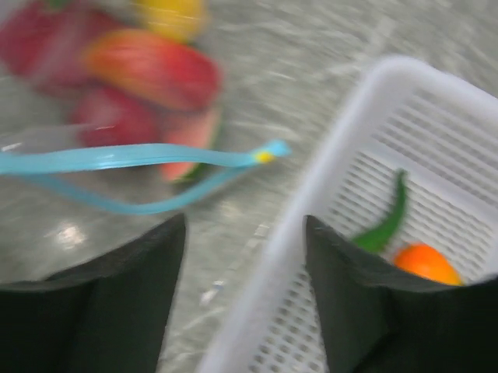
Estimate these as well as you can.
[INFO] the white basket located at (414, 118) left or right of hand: right
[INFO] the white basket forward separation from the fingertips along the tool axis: 162 millimetres
